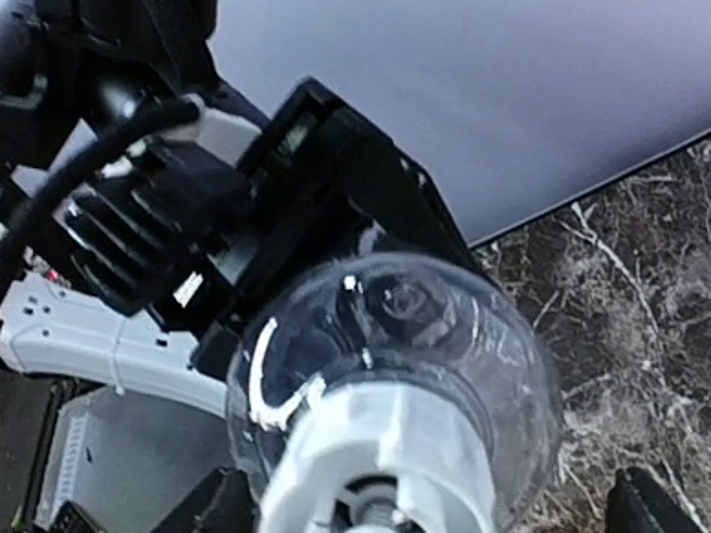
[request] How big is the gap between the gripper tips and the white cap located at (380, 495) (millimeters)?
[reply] around 28mm
